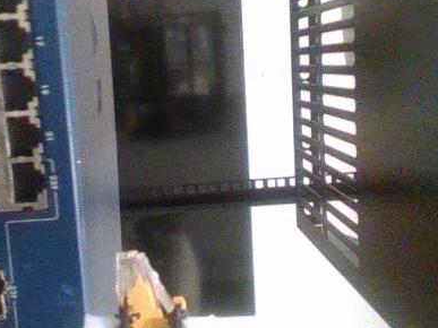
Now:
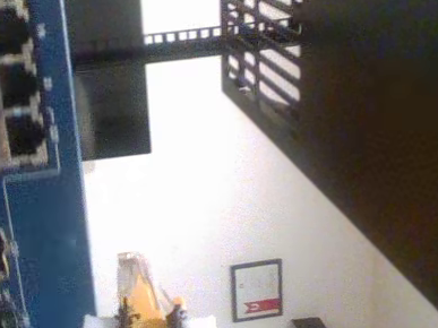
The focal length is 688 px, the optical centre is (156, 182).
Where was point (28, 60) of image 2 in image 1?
[33, 115]
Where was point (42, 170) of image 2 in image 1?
[42, 215]
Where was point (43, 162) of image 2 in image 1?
[43, 208]
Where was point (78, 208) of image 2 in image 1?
[72, 255]
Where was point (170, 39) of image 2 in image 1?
[258, 185]
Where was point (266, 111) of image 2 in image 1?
[331, 239]
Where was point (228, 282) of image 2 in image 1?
out of view
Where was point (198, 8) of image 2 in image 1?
hidden
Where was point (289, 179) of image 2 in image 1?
out of view
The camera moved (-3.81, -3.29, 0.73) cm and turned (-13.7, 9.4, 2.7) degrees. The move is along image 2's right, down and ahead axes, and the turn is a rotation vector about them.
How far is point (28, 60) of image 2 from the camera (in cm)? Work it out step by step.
In image 1: (33, 115)
Lens distortion: small
With the camera's turn undone = (33, 115) rotated by (13.7, -9.4, -2.7) degrees = (-107, -57)
Disparity in x = -107 - 28 = -135 px
Pixels from centre = -107 - 156 = -263 px
Depth = (focal length · move right - pixels from centre · move ahead) / disparity = (688 · (-3.81) - (-263) · 0.73) / (-135) = (-2621.28 - (-191.99)) / (-135) = -2429.29 / (-135) = 18.0 cm
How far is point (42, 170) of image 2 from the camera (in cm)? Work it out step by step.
In image 1: (42, 215)
Lens distortion: small
With the camera's turn undone = (42, 215) rotated by (13.7, -9.4, -2.7) degrees = (-84, 55)
Disparity in x = -84 - 42 = -126 px
Pixels from centre = -84 - 156 = -240 px
Depth = (focal length · move right - pixels from centre · move ahead) / disparity = (688 · (-3.81) - (-240) · 0.73) / (-126) = (-2621.28 - (-175.2)) / (-126) = -2446.08 / (-126) = 19.4 cm
